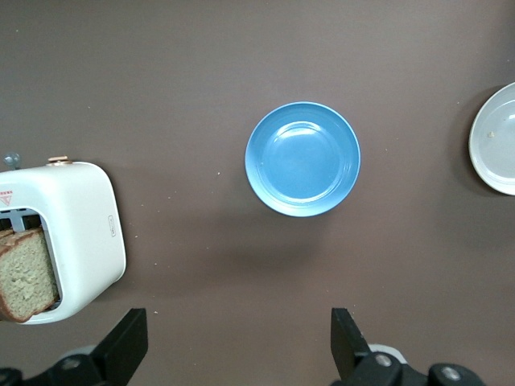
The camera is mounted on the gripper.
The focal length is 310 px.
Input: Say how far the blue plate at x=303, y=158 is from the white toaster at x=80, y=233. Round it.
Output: About 15 inches.
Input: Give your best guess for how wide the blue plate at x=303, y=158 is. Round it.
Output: About 8 inches.
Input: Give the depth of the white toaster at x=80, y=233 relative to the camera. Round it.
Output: About 18 inches.
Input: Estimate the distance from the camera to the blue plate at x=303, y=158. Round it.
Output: About 22 inches.
